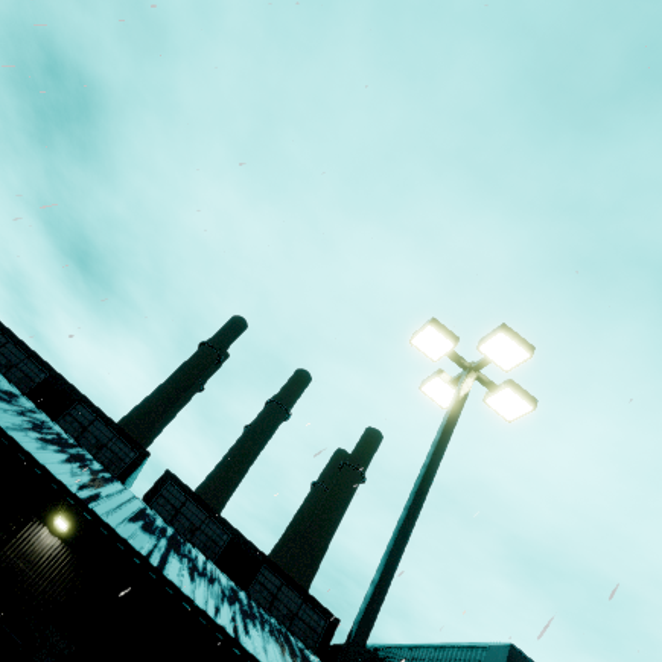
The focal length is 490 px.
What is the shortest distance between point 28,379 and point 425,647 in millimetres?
20803

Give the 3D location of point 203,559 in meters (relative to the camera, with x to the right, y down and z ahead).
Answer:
(-5.13, 8.92, 19.33)

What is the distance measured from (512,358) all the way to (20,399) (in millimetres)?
18344

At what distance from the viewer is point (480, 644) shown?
16811 millimetres

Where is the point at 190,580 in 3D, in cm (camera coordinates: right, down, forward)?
(-443, 771, 1527)

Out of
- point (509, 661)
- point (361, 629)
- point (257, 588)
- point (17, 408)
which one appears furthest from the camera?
point (257, 588)

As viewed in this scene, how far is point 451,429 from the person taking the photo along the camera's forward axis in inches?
335

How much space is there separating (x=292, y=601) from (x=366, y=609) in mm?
19690

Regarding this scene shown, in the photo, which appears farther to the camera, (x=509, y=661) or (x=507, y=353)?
(x=509, y=661)

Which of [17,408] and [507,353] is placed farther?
[17,408]

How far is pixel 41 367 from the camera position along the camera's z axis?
2319 centimetres

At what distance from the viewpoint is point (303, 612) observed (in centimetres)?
2366

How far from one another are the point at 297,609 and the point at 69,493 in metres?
14.4

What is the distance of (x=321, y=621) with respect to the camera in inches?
939

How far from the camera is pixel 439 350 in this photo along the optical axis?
9.55 meters

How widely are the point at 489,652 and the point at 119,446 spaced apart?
56.6 feet

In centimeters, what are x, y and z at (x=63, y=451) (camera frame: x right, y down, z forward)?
(-954, 422, 1663)

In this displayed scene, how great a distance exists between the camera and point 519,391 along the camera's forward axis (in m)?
9.37

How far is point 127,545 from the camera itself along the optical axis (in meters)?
13.4

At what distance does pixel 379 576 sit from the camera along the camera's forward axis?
670 cm

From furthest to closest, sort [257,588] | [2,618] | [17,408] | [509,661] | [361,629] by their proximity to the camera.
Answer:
[257,588] → [17,408] → [509,661] → [2,618] → [361,629]

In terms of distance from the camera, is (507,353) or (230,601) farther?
(230,601)

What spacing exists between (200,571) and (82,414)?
34.7 feet
